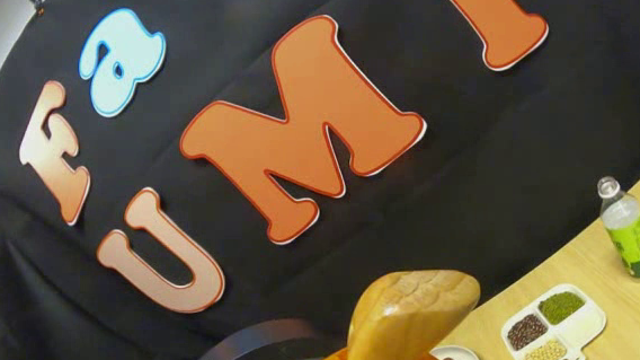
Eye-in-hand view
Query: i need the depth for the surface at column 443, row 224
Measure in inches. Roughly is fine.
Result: about 25 in
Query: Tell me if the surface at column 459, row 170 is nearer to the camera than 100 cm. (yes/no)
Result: yes
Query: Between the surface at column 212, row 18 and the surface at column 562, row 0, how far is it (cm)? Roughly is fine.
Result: about 65 cm
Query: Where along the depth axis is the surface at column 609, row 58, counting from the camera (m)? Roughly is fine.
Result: about 0.49 m
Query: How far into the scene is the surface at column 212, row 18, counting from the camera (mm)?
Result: about 577 mm
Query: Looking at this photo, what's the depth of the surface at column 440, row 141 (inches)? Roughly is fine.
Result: about 23 in
